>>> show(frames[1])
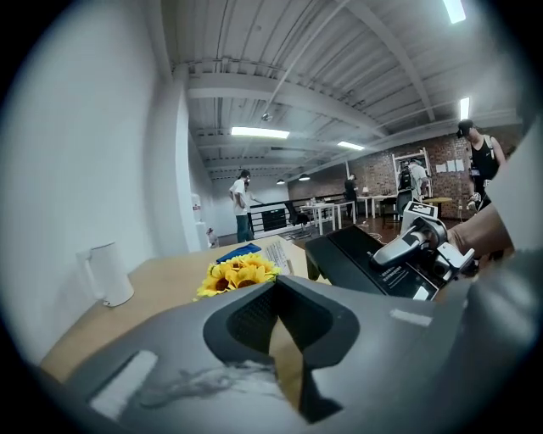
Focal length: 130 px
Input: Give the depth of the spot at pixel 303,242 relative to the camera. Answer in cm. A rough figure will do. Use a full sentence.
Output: The spot at pixel 303,242 lies at roughly 286 cm from the camera.
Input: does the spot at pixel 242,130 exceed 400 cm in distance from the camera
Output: No
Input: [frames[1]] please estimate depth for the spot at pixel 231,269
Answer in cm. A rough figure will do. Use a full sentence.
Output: The estimated depth of the spot at pixel 231,269 from the camera is 23 cm.
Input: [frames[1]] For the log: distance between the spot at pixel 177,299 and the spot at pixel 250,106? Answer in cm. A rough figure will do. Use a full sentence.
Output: The Euclidean distance from the spot at pixel 177,299 to the spot at pixel 250,106 measures 300 cm.
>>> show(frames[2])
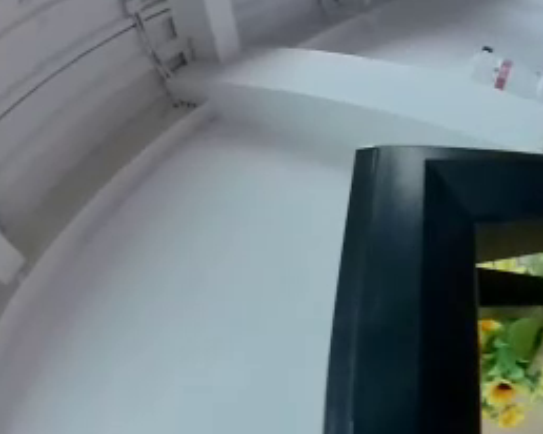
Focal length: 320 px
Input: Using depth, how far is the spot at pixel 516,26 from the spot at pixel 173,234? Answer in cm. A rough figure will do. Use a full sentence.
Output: The estimated distance from the spot at pixel 173,234 to the spot at pixel 516,26 is 368 cm.
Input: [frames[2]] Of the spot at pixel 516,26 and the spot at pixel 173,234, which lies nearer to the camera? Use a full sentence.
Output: Looking at the spot at pixel 516,26 and the spot at pixel 173,234, the camera sits closer to the spot at pixel 173,234.
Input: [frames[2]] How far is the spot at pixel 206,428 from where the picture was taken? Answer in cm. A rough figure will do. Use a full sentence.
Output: The camera sees the spot at pixel 206,428 at a depth of 88 cm.
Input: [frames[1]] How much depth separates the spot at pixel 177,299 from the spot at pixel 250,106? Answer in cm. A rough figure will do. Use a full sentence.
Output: Along the optical axis, the spot at pixel 250,106 lies beyond the spot at pixel 177,299 by 178 cm.
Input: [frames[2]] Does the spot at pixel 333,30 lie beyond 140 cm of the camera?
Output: Yes
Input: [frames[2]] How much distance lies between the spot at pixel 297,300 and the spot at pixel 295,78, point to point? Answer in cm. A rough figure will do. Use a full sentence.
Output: The estimated distance from the spot at pixel 295,78 to the spot at pixel 297,300 is 114 cm.
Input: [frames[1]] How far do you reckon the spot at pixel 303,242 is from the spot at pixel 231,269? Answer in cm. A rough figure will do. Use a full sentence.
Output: Going straight from the spot at pixel 303,242 to the spot at pixel 231,269 covers 280 cm.
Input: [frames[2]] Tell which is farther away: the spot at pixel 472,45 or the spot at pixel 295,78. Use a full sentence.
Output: Seen from the camera, of the spot at pixel 472,45 and the spot at pixel 295,78 the further one is the spot at pixel 472,45.
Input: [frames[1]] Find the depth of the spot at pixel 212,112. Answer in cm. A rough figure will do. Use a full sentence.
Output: The camera sees the spot at pixel 212,112 at a depth of 201 cm.
